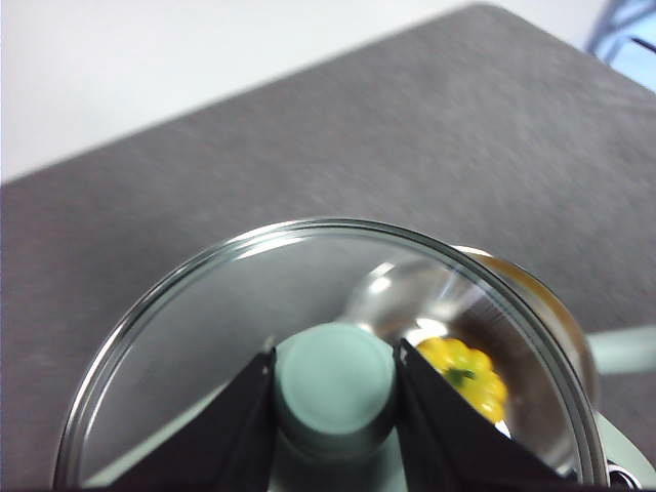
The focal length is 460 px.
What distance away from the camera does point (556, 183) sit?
59.0 cm

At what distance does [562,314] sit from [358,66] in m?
0.510

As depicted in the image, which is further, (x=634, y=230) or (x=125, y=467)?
(x=634, y=230)

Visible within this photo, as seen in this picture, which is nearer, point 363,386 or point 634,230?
point 363,386

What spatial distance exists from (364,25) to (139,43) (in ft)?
1.163

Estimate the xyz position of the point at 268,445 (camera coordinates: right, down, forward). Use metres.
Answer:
(-0.016, 0.046, 0.107)

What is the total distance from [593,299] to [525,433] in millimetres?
397

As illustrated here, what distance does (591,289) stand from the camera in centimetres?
49.7

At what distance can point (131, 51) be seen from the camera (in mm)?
507

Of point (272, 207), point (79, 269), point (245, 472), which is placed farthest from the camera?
point (272, 207)

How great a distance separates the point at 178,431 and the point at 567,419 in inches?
4.77

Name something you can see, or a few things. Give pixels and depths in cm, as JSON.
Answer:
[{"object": "mint-green knob", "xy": [335, 381], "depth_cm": 10.7}]

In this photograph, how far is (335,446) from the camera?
4.05 inches

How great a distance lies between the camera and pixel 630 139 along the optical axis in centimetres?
65.6

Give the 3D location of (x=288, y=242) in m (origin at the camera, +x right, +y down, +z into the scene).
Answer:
(-0.018, -0.002, 0.180)

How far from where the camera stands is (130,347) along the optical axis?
0.152 m

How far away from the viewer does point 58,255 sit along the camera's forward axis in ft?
1.515

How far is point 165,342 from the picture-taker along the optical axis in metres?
0.155
